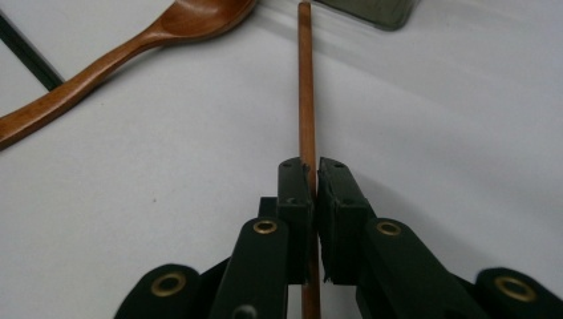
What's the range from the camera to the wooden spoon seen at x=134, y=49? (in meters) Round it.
approx. 0.16 meters
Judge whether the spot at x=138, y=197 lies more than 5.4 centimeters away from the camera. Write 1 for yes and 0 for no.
1
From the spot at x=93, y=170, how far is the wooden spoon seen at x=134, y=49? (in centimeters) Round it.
approx. 7 centimeters
